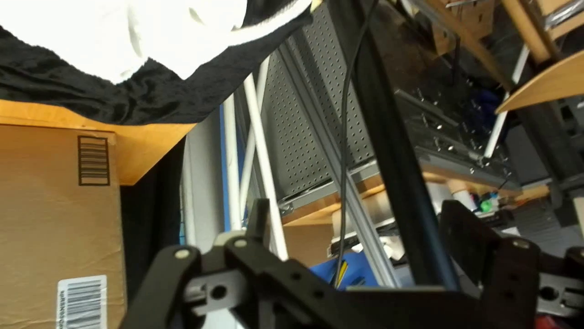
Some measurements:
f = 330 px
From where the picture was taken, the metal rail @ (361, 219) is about 0.85 meters away.
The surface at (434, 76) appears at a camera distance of 1.44 meters.
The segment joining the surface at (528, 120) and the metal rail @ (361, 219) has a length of 1.89 meters.
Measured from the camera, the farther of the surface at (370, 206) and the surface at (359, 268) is the surface at (359, 268).
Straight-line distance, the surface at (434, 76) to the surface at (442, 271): 1.42 meters.
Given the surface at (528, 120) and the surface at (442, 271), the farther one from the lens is the surface at (528, 120).
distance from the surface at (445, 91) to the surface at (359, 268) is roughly 0.87 meters
